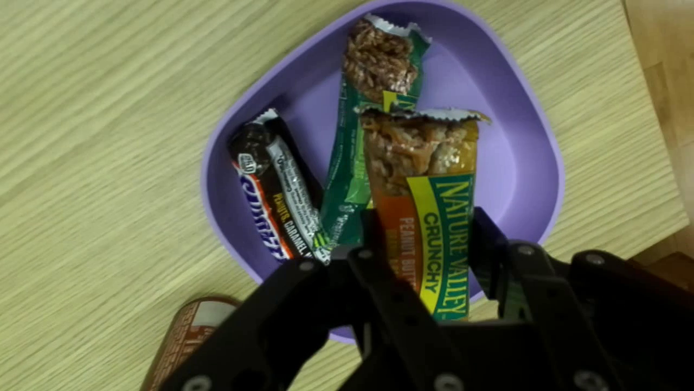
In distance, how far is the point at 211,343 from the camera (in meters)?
0.090

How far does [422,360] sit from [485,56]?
0.185 metres

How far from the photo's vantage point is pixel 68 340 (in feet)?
0.879

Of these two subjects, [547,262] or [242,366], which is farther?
[547,262]

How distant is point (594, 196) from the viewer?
26.8 cm

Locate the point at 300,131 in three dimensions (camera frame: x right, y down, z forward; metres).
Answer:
(-0.029, -0.038, 0.231)

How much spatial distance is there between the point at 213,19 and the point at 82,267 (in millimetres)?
174

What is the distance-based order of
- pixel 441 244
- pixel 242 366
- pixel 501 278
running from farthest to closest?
pixel 441 244 → pixel 501 278 → pixel 242 366

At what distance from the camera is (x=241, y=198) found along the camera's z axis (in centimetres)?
23.4

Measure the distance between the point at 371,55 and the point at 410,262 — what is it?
0.338 feet

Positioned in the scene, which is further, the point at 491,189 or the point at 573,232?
the point at 573,232

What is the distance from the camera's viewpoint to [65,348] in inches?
10.63

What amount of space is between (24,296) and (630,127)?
1.316 feet

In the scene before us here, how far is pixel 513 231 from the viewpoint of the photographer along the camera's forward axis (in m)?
0.256

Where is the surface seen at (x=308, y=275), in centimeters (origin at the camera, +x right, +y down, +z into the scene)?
(-1.2, 2.3, 11.5)

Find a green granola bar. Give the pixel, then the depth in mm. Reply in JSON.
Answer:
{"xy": [379, 65], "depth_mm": 195}

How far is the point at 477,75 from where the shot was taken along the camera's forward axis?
0.229 metres

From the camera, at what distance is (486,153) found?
0.815 feet
